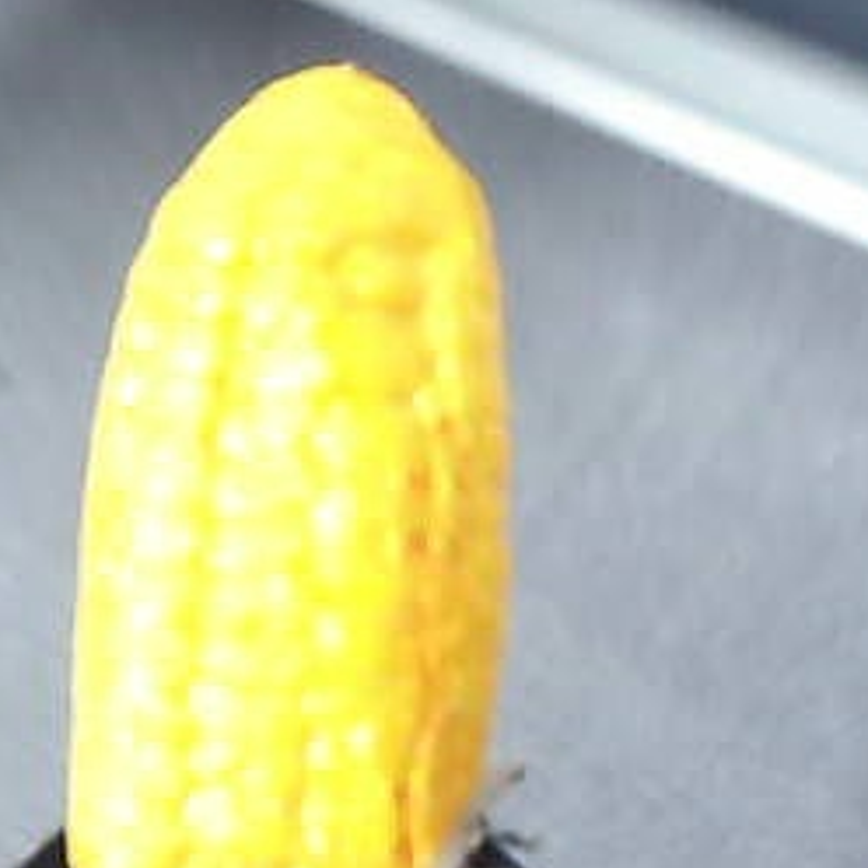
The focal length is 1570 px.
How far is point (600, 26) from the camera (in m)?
0.31
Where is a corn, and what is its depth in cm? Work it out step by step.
Location: (295, 547)
Edge pixels: (76, 733), (482, 756)
Apparent span = sqrt((482 - 76)^2 + (756 - 733)^2) = 407 px
Actual span: about 3.0 cm
Depth = focal length * actual span / apparent span = 1570 * 3.0 / 407 = 11.6 cm
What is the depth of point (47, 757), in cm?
36.2
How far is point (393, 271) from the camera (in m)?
0.12
